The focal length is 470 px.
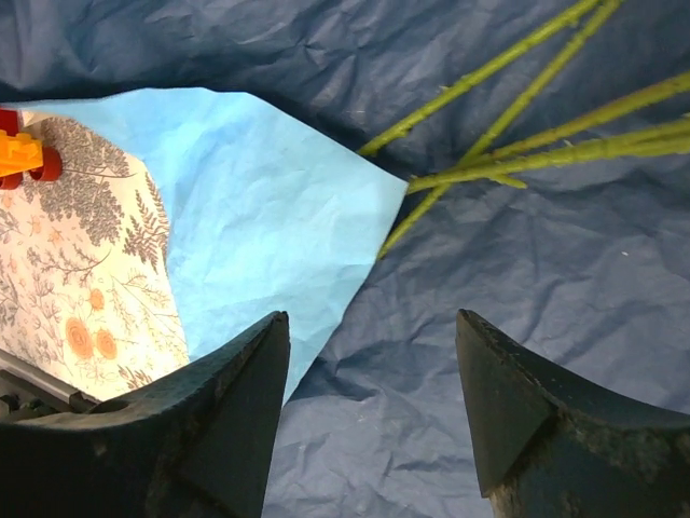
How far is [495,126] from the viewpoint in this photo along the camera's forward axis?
19.6 cm

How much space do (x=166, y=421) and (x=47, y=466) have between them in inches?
0.81

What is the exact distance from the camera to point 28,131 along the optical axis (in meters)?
0.396

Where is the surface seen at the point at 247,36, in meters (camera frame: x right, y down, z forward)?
(-0.050, -0.115, 0.244)

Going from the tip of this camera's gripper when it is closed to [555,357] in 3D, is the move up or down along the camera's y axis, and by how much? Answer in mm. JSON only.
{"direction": "down", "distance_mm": 25}

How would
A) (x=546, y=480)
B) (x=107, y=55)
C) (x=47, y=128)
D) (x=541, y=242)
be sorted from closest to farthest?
(x=546, y=480)
(x=541, y=242)
(x=107, y=55)
(x=47, y=128)

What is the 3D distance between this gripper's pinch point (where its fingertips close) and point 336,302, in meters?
0.096

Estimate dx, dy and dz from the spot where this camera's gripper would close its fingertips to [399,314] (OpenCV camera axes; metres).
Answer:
(0.020, 0.009, 0.096)

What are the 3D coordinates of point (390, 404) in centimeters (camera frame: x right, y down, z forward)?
(2.6, 8.1, 25.9)

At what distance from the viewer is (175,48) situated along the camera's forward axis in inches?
10.22

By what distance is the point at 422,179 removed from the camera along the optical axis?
0.213 meters

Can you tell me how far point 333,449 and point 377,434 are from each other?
3.8 cm

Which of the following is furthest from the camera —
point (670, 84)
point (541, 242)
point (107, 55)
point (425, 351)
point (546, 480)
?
point (107, 55)

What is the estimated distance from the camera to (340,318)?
24.8 centimetres

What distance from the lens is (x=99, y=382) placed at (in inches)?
16.68

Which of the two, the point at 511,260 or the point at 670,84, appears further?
the point at 511,260

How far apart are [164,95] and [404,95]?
0.125 metres

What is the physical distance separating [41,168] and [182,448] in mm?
382

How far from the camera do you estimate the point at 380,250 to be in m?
0.239

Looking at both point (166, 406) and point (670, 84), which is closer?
point (166, 406)

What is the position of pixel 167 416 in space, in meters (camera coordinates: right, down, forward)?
(-0.026, 0.023, 0.070)

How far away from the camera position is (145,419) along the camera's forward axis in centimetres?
6.6

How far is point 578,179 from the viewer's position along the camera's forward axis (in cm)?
18.6

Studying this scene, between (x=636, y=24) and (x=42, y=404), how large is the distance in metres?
0.548

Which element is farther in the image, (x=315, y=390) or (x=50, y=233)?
(x=50, y=233)

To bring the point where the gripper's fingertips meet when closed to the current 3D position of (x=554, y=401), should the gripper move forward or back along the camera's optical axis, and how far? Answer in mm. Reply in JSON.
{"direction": "back", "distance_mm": 76}

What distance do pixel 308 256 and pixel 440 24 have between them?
123 mm
